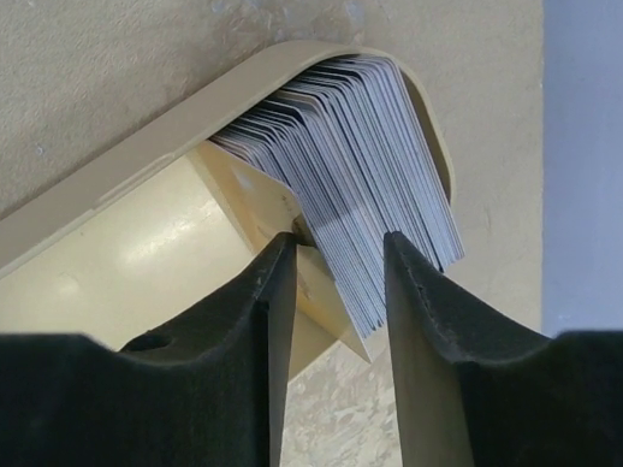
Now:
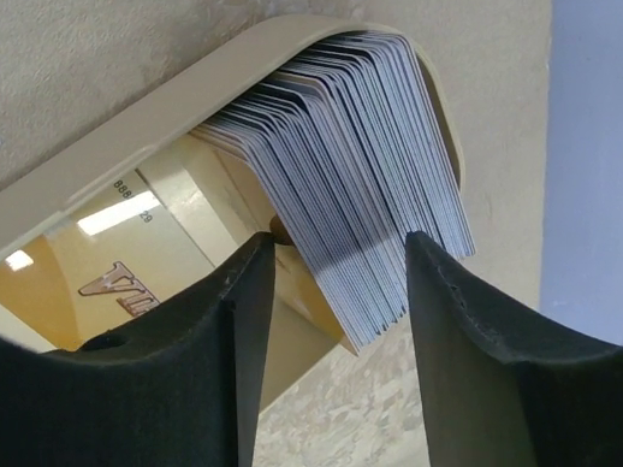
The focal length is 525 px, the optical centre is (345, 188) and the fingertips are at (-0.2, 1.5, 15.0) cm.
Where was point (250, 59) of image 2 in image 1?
[257, 79]
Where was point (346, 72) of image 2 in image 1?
[339, 91]
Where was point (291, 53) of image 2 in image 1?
[292, 74]
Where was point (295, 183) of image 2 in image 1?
[295, 190]
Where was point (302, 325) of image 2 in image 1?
[311, 326]
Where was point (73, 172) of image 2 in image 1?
[104, 176]
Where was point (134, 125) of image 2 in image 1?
[156, 136]
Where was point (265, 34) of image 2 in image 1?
[270, 57]
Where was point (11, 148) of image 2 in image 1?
[51, 156]
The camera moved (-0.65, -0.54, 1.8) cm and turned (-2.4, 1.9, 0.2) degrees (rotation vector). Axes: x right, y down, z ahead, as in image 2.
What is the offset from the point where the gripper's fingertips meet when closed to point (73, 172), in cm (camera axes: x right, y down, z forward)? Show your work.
Same point in image 1: (104, 176)
Lens distortion: small
Corrected for the turn = (104, 176) rotated by (2.4, -1.9, -0.2) degrees = (82, 154)
Parallax in y = 154 - 172 = -18 px
Pixels from centre = 154 - 188 = -34 px
Depth = (focal length × move down - pixels from centre × move ahead) / parallax = (525 × (-0.54) - (-34) × 1.8) / (-18) = (-283.5 - (-61.2)) / (-18) = -222.3 / (-18) = 12.4 cm
Right of the camera = (x - centre x) × depth / focal length = (73 - 345) × 12.4 / 525 = -6.4 cm
Down from the camera = (y - centre y) × depth / focal length = (172 - 188) × 12.4 / 525 = -0.4 cm
From the fingertips = (right, down, depth) - fingertips = (-6.4, -0.4, 12.4) - (-0.2, 1.5, 15.0) = (-6.2, -1.9, -2.6) cm
If I closed now, would that point be between the fingertips? no
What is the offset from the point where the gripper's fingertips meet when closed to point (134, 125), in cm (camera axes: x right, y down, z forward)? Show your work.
Same point in image 1: (156, 136)
Lens distortion: small
Corrected for the turn = (156, 136) rotated by (2.4, -1.9, -0.2) degrees = (135, 114)
Parallax in y = 114 - 125 = -11 px
Pixels from centre = 114 - 188 = -74 px
Depth = (focal length × move down - pixels from centre × move ahead) / parallax = (525 × (-0.54) - (-74) × 1.8) / (-11) = (-283.5 - (-133.2)) / (-11) = -150.3 / (-11) = 13.7 cm
Right of the camera = (x - centre x) × depth / focal length = (134 - 345) × 13.7 / 525 = -5.5 cm
Down from the camera = (y - centre y) × depth / focal length = (125 - 188) × 13.7 / 525 = -1.6 cm
From the fingertips = (right, down, depth) - fingertips = (-5.5, -1.6, 13.7) - (-0.2, 1.5, 15.0) = (-5.3, -3.1, -1.3) cm
If I closed now, would that point be between the fingertips? no
